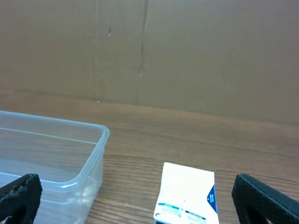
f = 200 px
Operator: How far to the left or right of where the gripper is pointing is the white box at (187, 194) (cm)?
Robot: right: 7.3
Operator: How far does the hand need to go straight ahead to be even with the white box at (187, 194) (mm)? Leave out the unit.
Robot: 136
